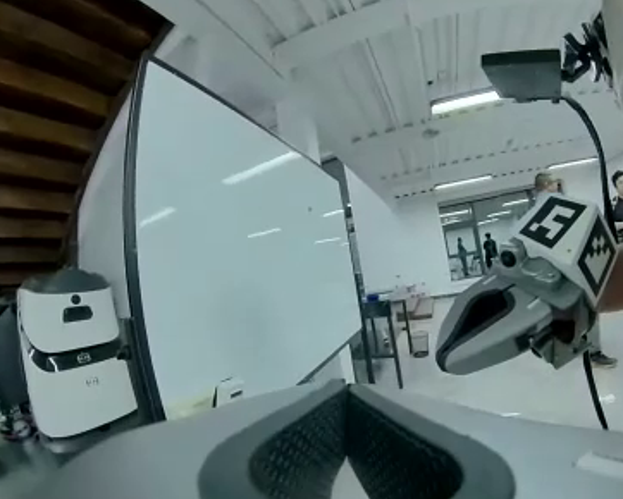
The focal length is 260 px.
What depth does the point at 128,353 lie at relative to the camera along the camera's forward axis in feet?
1.298

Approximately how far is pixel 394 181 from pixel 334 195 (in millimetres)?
3162

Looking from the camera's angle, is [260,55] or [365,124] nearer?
[260,55]

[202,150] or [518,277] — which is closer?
[518,277]

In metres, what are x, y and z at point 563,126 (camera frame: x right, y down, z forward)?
(3.623, -1.879, 2.595)

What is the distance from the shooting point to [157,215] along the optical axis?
48.3 centimetres

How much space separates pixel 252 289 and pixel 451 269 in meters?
4.305

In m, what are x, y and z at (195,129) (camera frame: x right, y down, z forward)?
(-0.293, -0.297, 0.602)

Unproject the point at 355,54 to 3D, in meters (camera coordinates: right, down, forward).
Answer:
(0.314, -1.574, 1.797)

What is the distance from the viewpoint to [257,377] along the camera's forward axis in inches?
24.90

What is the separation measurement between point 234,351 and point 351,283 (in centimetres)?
89.4

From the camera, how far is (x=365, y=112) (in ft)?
8.563

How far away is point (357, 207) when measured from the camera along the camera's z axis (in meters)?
4.639

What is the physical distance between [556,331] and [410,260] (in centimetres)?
445.8

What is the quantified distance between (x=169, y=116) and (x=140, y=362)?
515mm

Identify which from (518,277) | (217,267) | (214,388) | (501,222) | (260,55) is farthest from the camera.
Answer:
(501,222)

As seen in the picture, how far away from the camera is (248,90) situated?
71.60 inches

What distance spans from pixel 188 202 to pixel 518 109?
3.684 metres

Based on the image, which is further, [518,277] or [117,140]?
[117,140]

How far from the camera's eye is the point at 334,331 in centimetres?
109.0

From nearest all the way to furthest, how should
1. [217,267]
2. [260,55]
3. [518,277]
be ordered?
[518,277]
[217,267]
[260,55]

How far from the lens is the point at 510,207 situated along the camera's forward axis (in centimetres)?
368.5

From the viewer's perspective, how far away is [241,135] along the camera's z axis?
77.0 centimetres
